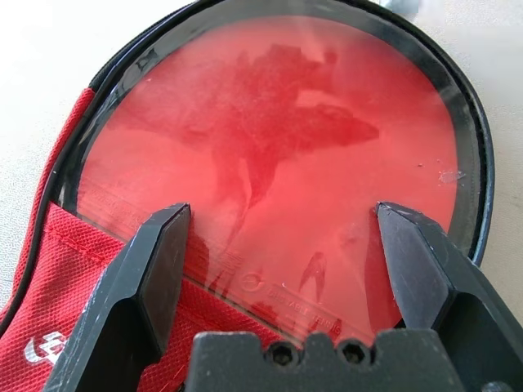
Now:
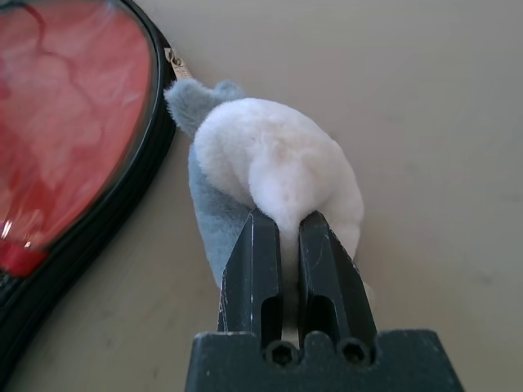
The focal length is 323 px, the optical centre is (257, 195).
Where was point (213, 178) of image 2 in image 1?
out of view
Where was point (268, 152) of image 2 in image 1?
out of view
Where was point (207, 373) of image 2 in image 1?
on the gripper
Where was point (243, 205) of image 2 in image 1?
out of view
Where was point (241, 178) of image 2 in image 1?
out of view
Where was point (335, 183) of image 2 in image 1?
out of view
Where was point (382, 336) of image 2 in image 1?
on the gripper
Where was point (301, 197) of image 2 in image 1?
out of view
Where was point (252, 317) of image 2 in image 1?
on the gripper
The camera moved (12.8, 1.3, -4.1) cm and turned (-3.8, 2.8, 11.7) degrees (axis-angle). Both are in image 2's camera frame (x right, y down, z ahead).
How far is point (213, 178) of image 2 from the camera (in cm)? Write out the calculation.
Match in image 1: out of view, so can't triangulate
Estimated depth ≈ 11.6 cm
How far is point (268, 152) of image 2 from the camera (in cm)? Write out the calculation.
Match in image 1: out of view, so can't triangulate
Estimated depth ≈ 11.2 cm
